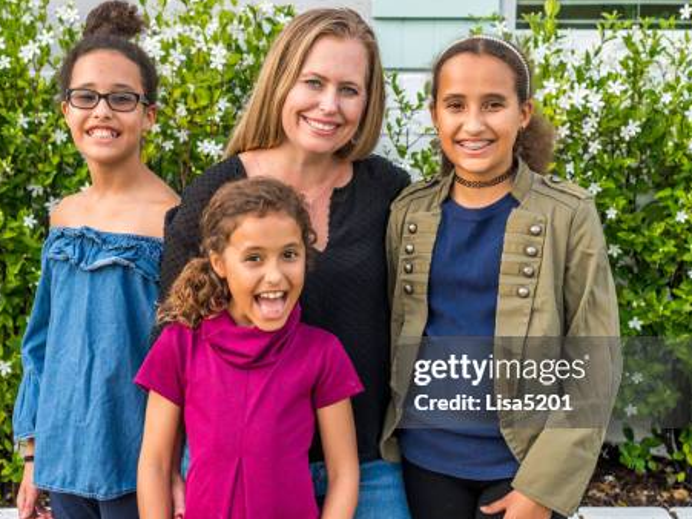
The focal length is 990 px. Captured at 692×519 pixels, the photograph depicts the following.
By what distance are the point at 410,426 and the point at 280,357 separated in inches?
14.6

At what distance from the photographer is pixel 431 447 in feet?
6.99

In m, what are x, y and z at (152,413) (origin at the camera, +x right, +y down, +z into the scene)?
(-0.40, 0.32, 2.04)

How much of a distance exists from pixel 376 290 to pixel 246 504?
1.86 ft

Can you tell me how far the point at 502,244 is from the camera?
6.84 ft

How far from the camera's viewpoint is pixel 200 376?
2000 millimetres

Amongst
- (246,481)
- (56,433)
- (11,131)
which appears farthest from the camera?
(11,131)

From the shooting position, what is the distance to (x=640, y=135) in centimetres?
357

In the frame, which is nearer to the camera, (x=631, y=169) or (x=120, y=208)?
(x=120, y=208)

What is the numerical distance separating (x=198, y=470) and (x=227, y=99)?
5.71 feet

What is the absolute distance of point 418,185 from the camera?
2271 millimetres

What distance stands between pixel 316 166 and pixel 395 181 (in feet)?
0.64

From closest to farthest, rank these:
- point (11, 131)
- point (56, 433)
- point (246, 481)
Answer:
point (246, 481) < point (56, 433) < point (11, 131)

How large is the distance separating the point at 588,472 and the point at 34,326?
138 cm

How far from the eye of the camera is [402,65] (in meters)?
4.06

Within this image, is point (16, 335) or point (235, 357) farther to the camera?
point (16, 335)

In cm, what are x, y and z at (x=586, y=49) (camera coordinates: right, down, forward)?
(88, -77, 368)

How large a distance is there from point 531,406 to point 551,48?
1.91 meters

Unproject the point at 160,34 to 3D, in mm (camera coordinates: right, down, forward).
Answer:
(-647, -783, 3439)

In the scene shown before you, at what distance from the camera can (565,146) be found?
3573 millimetres

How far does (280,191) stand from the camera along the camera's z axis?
201cm

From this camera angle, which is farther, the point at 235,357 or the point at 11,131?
the point at 11,131

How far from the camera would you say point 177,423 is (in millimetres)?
2041
